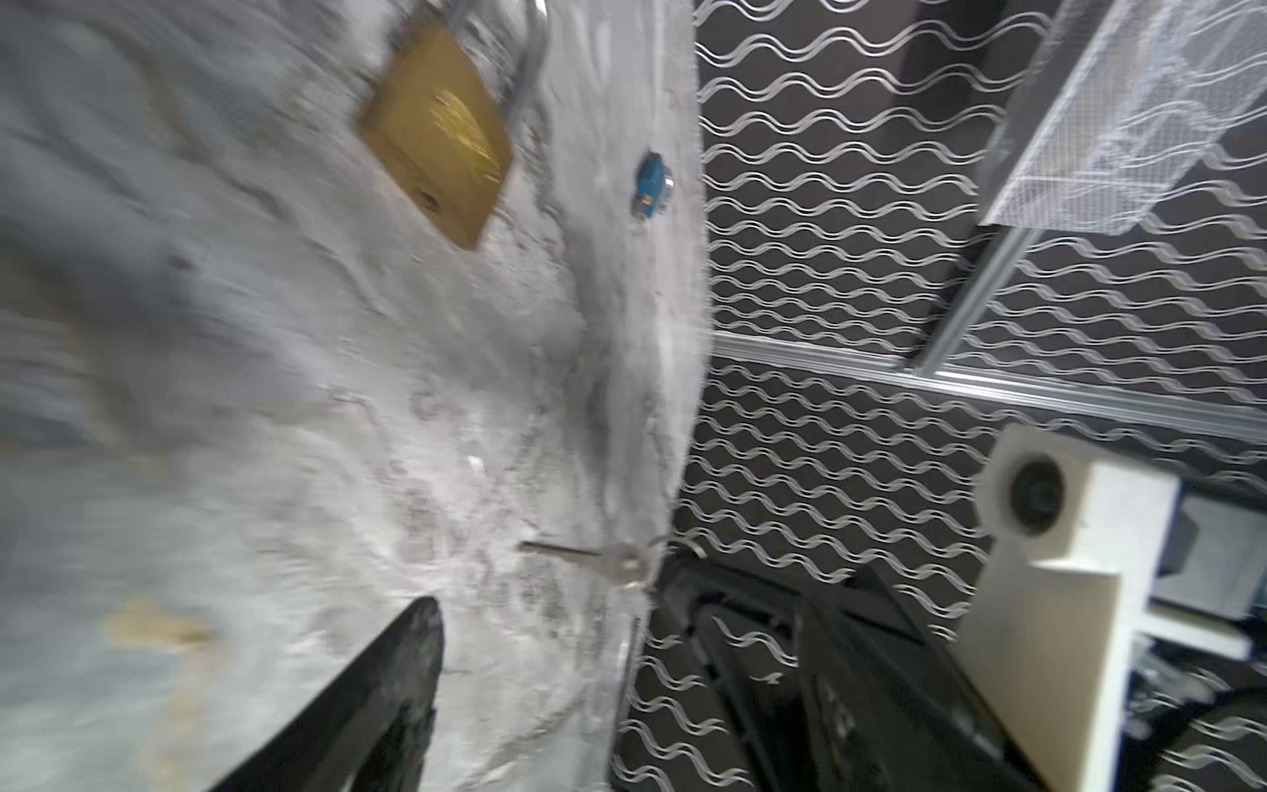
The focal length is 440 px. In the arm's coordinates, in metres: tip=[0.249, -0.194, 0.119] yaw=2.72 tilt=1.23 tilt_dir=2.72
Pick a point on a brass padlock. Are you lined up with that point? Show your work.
Brass padlock: pixel (438, 144)
Where the gripper would land if lowered vertically: (257, 501)
Error right in the image ≈ 0.078 m
Error up in the image ≈ 0.084 m
Image right, in the arm's axes = (cos(yaw), sin(yaw)) = (cos(2.72), sin(2.72)) = (-0.912, 0.409)
Image up, in the arm's axes = (-sin(yaw), cos(yaw)) = (-0.409, -0.912)
Move = error right * image right + error up * image up = 0.078 * (-0.912, 0.409) + 0.084 * (-0.409, -0.912) = (-0.105, -0.045) m
Goal = tip + move = (0.249, -0.194) + (-0.105, -0.045) = (0.144, -0.239) m
Distance to move = sqrt((-0.105)^2 + (-0.045)^2) = 0.114 m
Lined up (within 0.02 m)? 0.114 >= 0.02, so no
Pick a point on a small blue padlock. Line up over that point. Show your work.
Small blue padlock: pixel (650, 179)
Where the gripper would land if lowered vertically: (257, 501)
Error right in the image ≈ 0.320 m
Error up in the image ≈ 0.057 m
Image right, in the arm's axes = (cos(yaw), sin(yaw)) = (cos(2.72), sin(2.72)) = (-0.912, 0.409)
Image up, in the arm's axes = (-sin(yaw), cos(yaw)) = (-0.409, -0.912)
Move = error right * image right + error up * image up = 0.320 * (-0.912, 0.409) + 0.057 * (-0.409, -0.912) = (-0.315, 0.079) m
Goal = tip + move = (0.249, -0.194) + (-0.315, 0.079) = (-0.066, -0.115) m
Distance to move = sqrt((-0.315)^2 + 0.079^2) = 0.325 m
Already lined up (within 0.02 m)? 0.325 >= 0.02, so no
